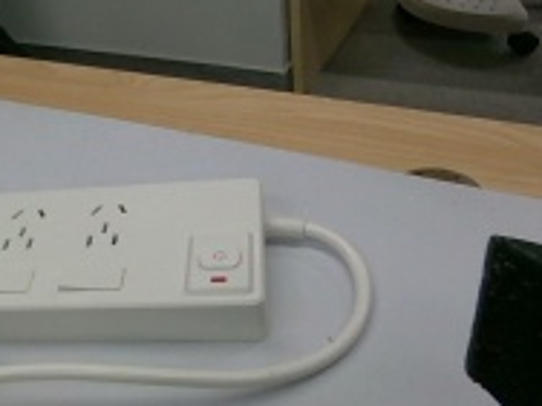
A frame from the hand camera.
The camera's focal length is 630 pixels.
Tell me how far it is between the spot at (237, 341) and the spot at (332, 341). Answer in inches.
1.6 in
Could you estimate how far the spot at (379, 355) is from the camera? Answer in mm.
269 mm
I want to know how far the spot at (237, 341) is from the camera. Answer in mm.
274 mm
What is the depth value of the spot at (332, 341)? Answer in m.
0.269 m
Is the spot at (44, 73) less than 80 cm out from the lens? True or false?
true
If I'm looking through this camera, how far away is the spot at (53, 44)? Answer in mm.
1722 mm
